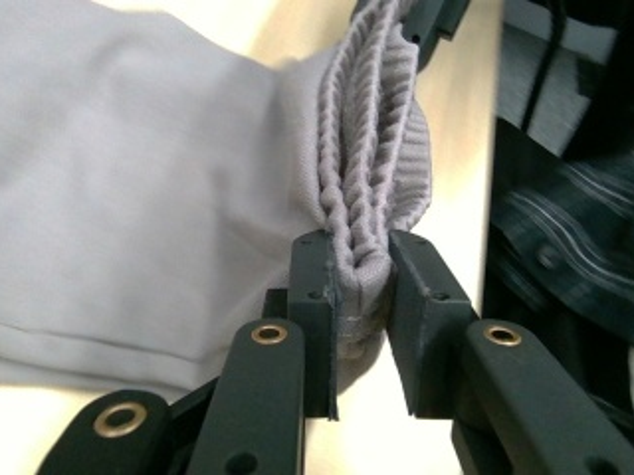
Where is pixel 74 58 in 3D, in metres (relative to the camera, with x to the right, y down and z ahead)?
(-0.122, -0.090, 0.216)

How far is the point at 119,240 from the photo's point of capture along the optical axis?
17.3 cm

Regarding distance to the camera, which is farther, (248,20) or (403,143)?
(248,20)

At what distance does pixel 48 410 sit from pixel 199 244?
76 mm

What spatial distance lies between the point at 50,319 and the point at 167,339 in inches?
1.68

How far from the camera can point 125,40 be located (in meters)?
0.226

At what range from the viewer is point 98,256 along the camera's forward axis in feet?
0.552

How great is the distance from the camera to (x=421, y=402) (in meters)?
0.080

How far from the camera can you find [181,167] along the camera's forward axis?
0.192 metres

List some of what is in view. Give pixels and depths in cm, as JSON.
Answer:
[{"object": "ribbed cuff", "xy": [377, 149], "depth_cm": 11.7}]

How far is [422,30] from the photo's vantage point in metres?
0.124

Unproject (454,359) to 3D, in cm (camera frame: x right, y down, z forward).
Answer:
(2.4, 2.2, 7.6)

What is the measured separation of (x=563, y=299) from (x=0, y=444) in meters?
0.272

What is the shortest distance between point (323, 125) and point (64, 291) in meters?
0.116

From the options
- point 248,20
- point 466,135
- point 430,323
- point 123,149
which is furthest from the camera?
point 248,20

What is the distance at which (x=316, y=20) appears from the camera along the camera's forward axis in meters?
0.252

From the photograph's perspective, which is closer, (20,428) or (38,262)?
(20,428)

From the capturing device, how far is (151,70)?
0.715ft
